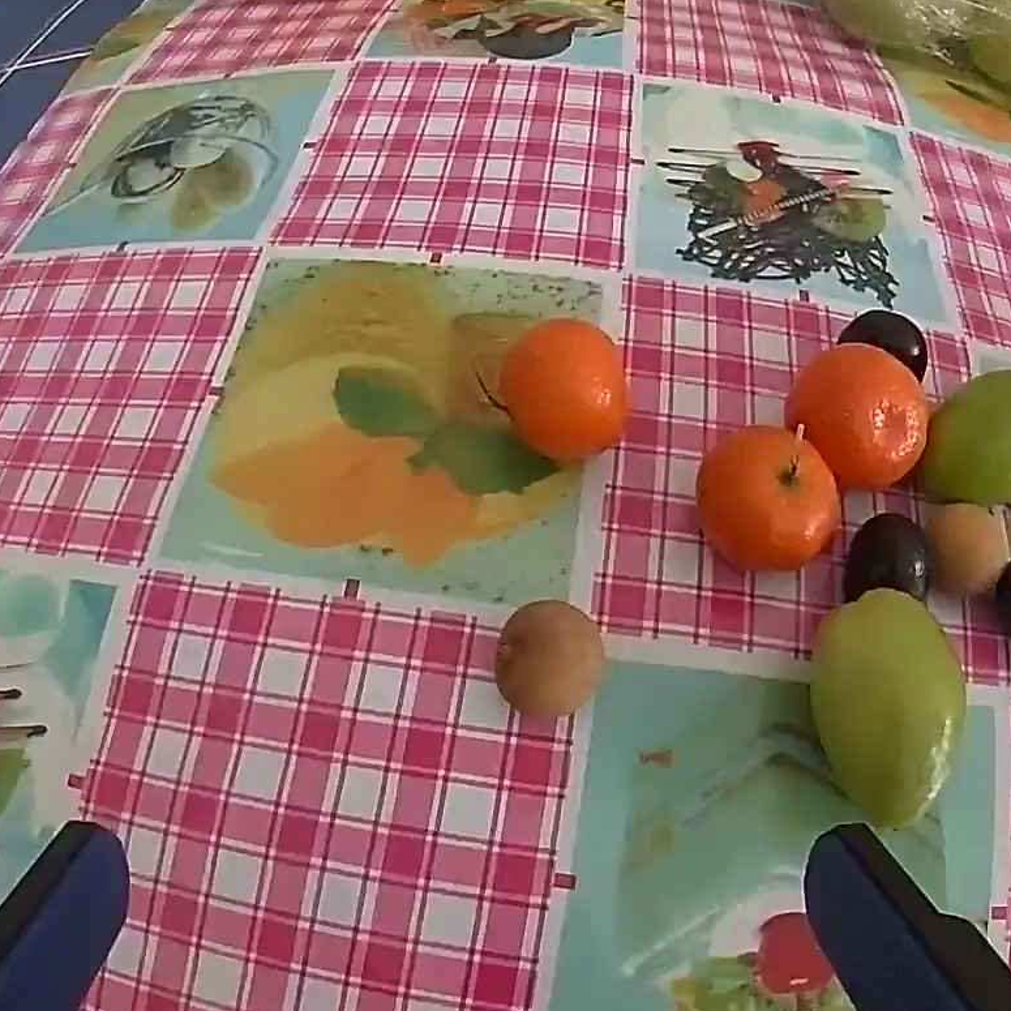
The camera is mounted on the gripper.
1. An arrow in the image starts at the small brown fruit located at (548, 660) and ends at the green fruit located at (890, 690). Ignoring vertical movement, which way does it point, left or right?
right
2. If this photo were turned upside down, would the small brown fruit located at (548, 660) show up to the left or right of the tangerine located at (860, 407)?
right
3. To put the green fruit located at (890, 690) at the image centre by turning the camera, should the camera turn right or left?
right
